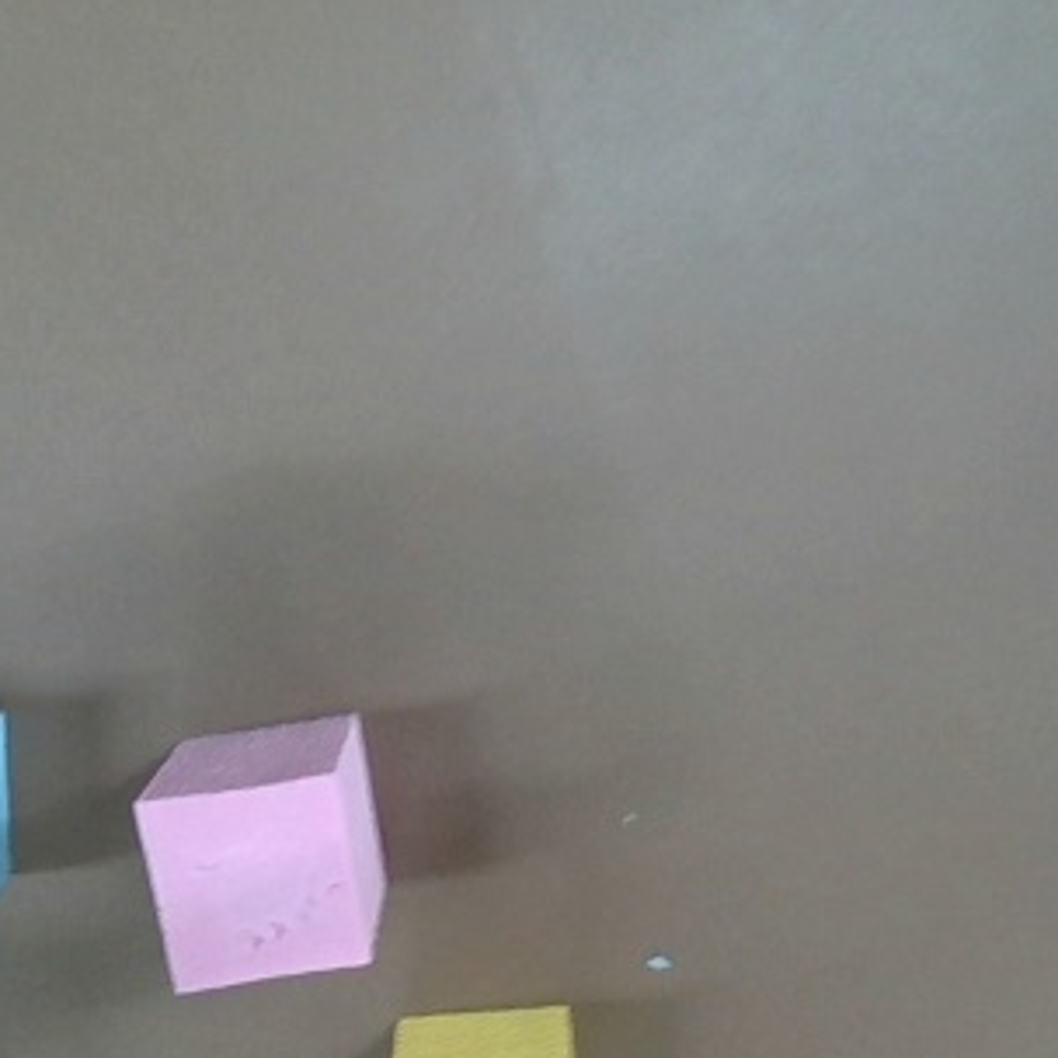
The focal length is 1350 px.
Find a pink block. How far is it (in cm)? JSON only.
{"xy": [262, 837], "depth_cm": 39.7}
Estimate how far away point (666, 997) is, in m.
0.480
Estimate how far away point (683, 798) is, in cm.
46.4
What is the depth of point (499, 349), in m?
0.427
